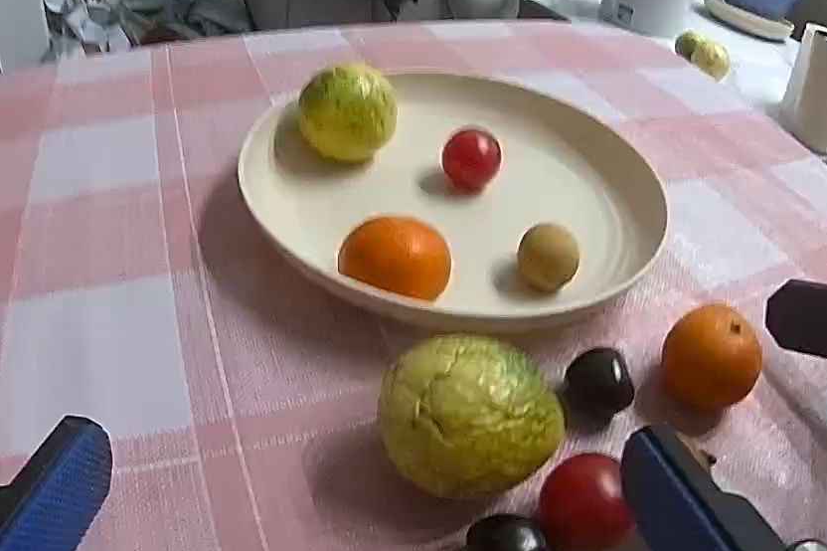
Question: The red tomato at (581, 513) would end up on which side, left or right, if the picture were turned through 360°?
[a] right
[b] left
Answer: a

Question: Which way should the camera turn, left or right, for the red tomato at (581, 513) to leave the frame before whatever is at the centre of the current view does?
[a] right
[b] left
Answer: b

